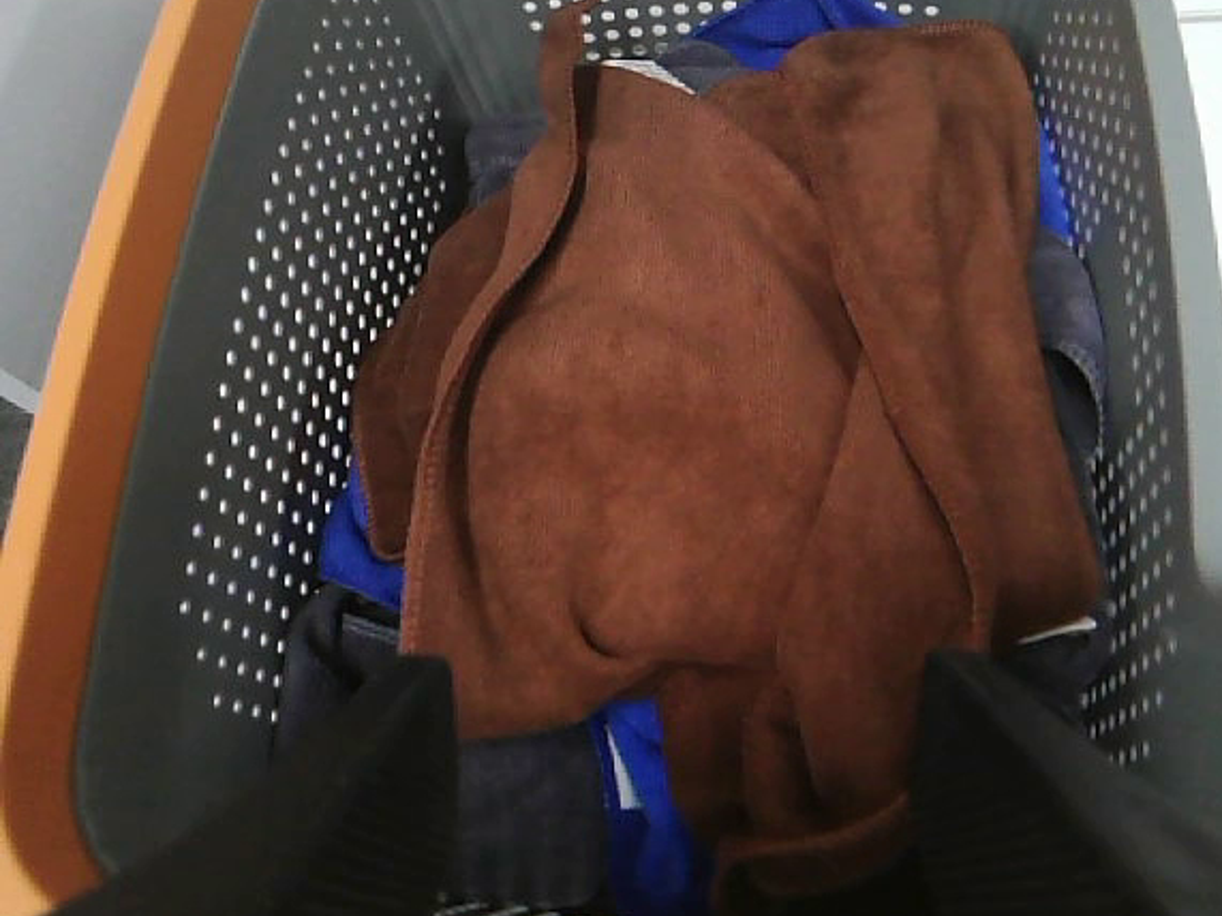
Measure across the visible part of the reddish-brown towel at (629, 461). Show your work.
Real size: about 21.1 cm
Opposite edges: (366, 499), (1052, 402)
Size in pixels = sqrt((1052 - 366)^2 + (499 - 402)^2) = 693 px
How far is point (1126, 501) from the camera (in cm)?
27.6
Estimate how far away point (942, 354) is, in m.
0.313
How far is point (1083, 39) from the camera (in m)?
0.327
